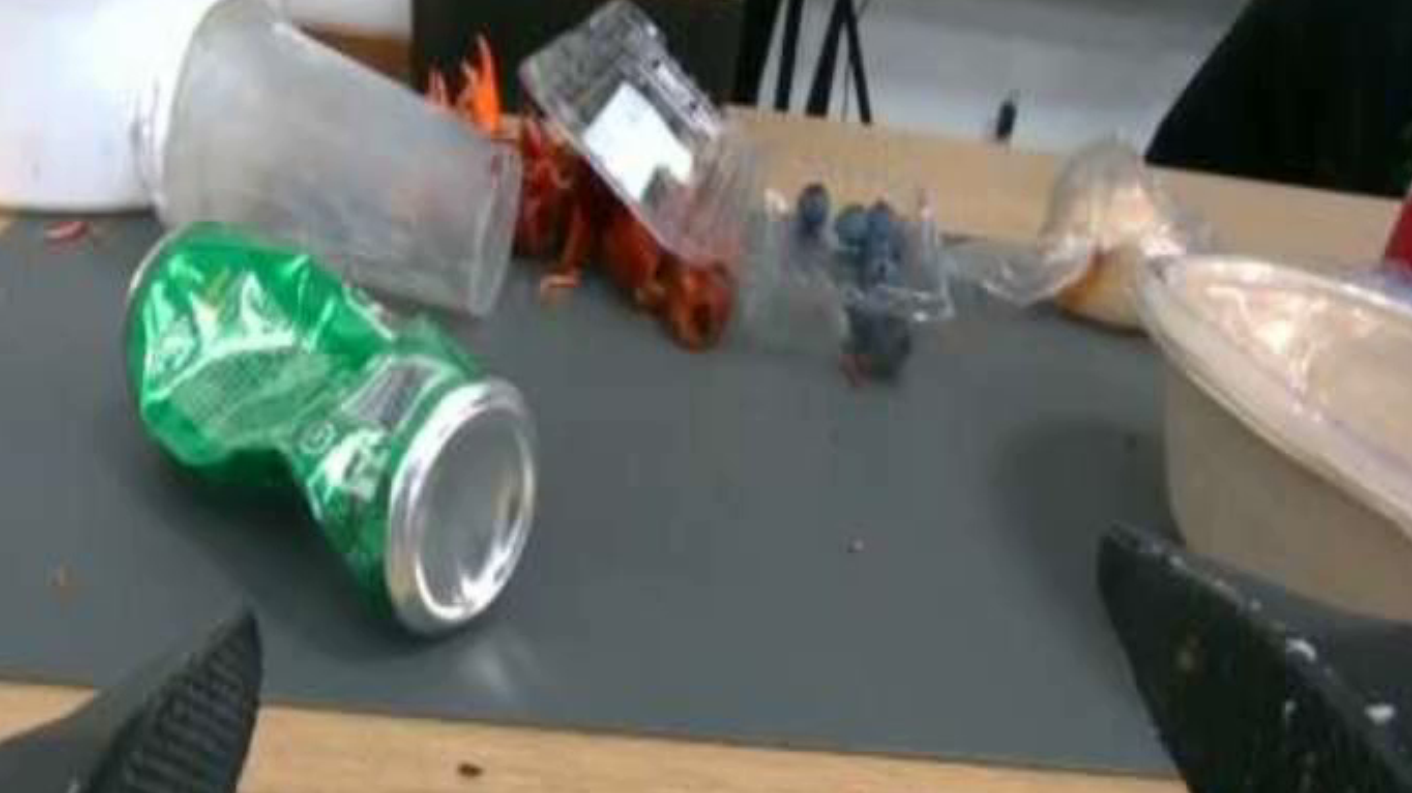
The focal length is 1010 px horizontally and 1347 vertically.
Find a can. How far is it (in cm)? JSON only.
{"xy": [332, 423], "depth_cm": 27.2}
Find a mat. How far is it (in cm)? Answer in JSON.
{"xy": [756, 566], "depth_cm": 32.5}
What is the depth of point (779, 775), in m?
0.256
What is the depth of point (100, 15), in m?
0.428
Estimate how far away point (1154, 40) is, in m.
2.723
